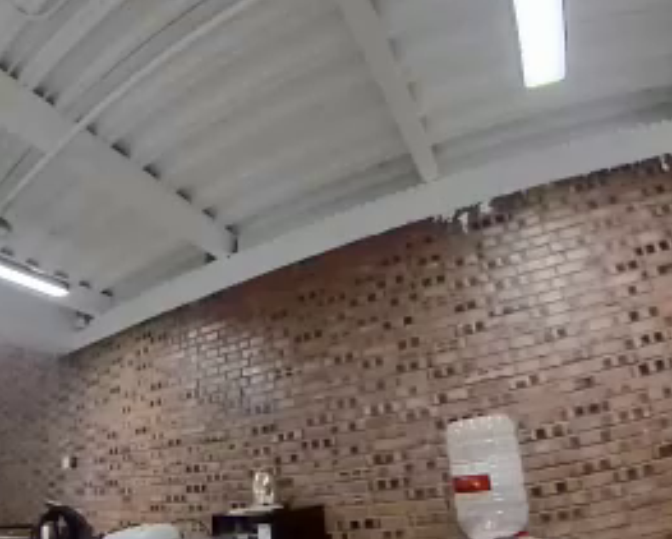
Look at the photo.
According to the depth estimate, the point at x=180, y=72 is 1.73 m from the camera.
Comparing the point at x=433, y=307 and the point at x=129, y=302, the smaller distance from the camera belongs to the point at x=433, y=307.
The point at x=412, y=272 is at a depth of 2.02 m.
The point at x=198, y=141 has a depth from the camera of 2.10 m.
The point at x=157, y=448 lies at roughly 2.32 m from the camera.
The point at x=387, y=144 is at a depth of 2.24 m.
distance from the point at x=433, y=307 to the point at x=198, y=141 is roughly 1.55 m
